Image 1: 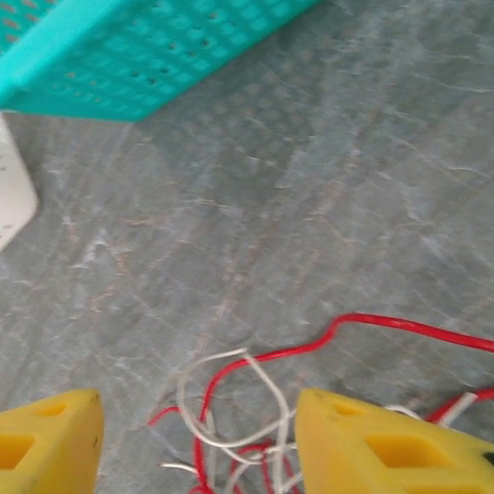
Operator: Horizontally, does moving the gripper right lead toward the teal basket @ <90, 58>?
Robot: No.
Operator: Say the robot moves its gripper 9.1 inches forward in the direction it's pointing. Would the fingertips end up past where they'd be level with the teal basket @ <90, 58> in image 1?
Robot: Yes.
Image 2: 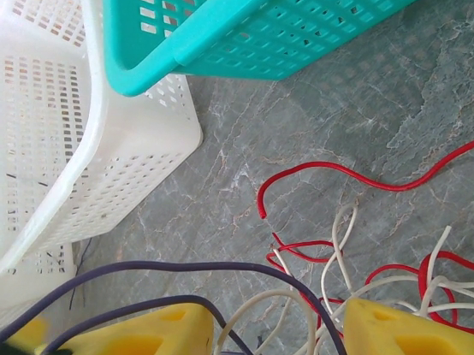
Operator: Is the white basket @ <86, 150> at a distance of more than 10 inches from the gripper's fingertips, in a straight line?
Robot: No.
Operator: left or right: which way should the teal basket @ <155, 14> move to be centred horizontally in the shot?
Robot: right
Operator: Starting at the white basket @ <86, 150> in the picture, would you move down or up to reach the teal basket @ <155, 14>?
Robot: up
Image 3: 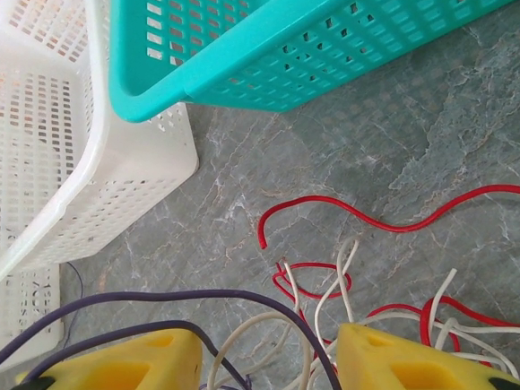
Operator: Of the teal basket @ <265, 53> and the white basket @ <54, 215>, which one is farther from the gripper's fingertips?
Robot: white basket
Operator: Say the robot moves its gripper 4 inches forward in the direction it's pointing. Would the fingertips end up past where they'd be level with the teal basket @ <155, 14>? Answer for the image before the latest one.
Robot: No.
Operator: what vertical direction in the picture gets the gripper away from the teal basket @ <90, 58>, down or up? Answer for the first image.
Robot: down
